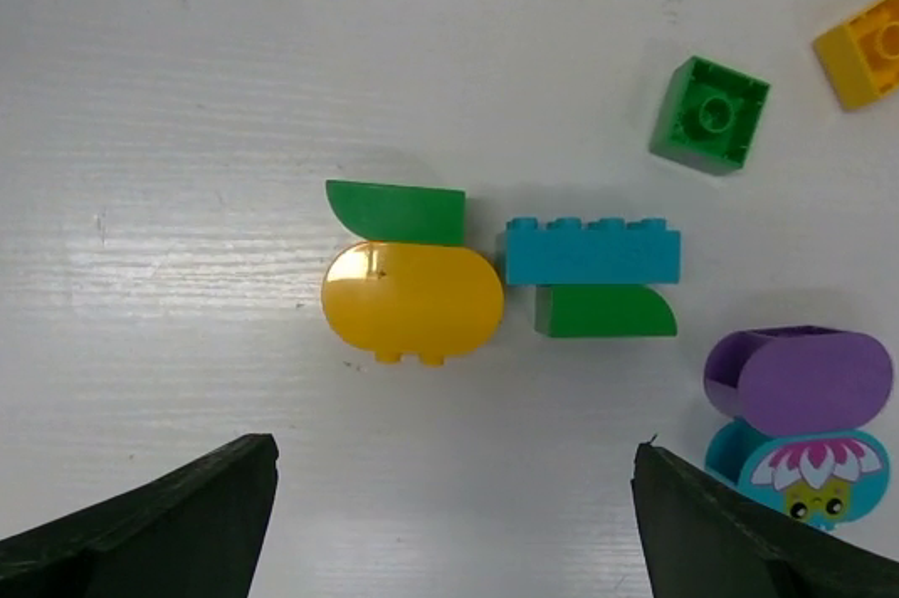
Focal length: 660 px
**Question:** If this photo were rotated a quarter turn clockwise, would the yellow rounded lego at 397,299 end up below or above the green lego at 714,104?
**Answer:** above

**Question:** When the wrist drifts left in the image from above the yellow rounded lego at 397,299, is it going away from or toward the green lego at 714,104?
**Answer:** away from

